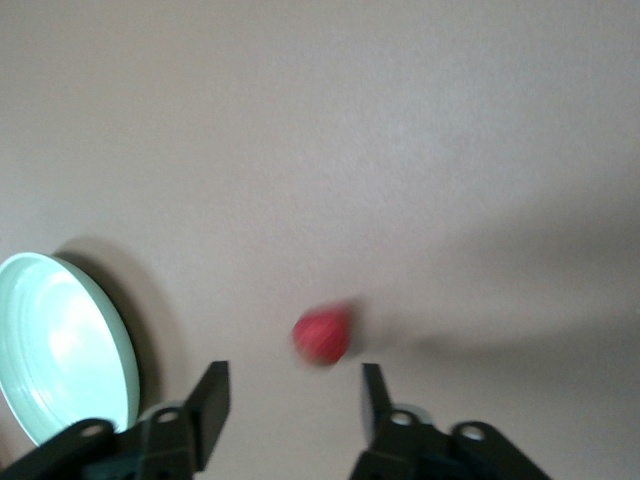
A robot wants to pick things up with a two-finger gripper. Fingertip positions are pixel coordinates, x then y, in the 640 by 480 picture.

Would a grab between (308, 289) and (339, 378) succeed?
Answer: Yes

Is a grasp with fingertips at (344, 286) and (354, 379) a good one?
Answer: Yes

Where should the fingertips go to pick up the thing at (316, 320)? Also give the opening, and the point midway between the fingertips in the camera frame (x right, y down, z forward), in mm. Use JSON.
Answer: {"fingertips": [[298, 297], [358, 369]], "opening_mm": 53, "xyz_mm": [3, 52, 222]}

